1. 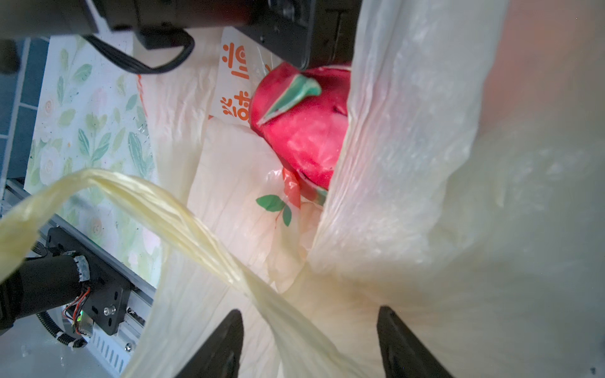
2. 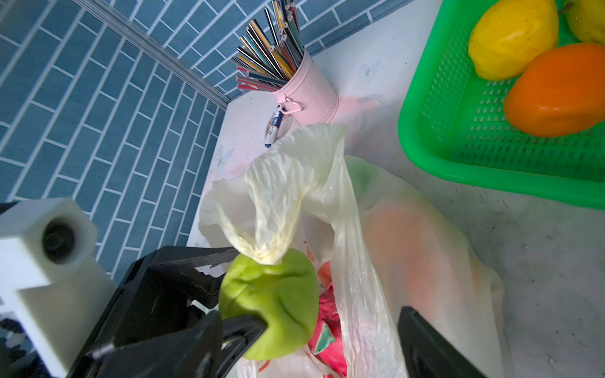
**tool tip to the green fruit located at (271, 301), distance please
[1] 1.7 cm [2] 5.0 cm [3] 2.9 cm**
3

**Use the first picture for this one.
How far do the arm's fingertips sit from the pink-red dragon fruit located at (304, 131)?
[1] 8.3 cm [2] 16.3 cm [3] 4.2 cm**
1

